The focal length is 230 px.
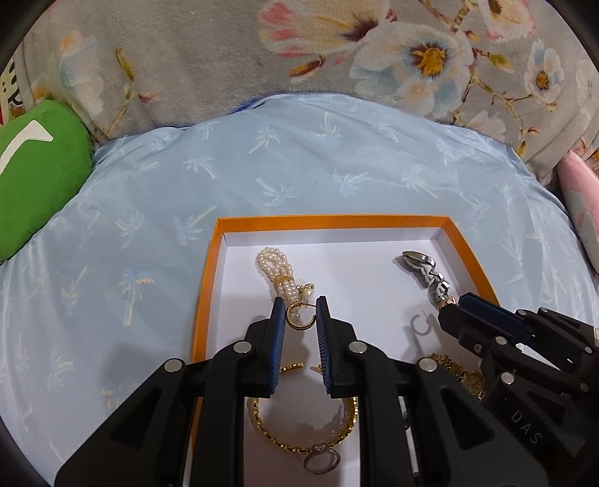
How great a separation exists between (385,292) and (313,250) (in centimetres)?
6.7

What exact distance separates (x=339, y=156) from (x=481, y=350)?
0.25 m

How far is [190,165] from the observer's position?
0.24 meters

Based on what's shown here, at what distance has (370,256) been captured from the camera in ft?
0.61

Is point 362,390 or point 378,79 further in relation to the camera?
point 378,79

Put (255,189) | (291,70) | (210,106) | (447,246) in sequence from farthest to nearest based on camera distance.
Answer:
(210,106)
(291,70)
(255,189)
(447,246)

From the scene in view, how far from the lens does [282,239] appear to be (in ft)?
0.61

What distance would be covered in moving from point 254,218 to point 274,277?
0.05 meters

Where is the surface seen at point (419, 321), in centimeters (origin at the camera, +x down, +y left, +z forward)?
(5.8, -8.9, 14.9)

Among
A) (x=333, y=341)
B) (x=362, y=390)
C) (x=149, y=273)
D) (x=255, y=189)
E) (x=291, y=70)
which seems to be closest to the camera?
(x=362, y=390)

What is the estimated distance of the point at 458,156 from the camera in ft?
0.91

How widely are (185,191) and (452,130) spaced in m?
0.44

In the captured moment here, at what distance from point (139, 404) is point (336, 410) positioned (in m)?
0.11

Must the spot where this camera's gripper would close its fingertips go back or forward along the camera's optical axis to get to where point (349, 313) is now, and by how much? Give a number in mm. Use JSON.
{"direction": "forward", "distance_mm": 23}

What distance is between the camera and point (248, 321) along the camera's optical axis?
145mm

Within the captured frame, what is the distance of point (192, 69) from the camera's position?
0.24m

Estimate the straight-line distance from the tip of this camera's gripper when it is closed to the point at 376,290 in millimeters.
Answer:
69

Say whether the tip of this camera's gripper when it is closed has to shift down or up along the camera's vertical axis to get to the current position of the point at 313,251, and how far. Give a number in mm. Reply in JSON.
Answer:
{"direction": "up", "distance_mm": 28}

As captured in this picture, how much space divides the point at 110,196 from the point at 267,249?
22.4 cm

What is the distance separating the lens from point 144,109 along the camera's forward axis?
0.27 meters

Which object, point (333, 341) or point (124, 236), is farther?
point (124, 236)

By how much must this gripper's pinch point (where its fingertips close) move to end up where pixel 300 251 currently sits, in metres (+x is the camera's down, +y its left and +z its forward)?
(-0.028, -0.001, 0.056)

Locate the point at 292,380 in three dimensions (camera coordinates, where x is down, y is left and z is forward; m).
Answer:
(0.082, 0.004, 0.121)

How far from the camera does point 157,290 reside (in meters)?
0.15

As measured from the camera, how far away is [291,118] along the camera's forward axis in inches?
11.24

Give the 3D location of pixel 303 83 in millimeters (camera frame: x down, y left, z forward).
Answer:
(-247, -5, 295)
